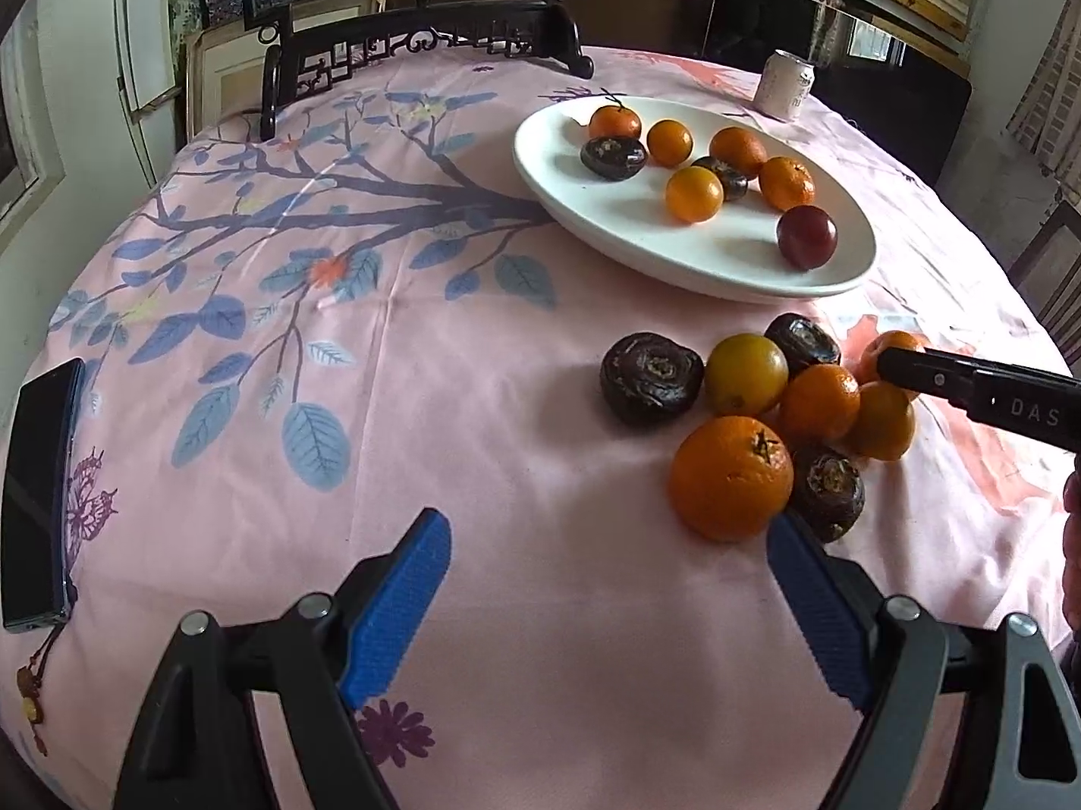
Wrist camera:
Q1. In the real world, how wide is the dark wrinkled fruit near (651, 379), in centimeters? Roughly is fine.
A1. 4

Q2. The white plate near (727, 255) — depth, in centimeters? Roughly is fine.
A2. 26

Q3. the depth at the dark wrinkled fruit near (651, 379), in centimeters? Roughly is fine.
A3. 18

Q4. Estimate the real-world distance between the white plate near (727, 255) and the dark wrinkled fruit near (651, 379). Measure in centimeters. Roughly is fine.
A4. 12

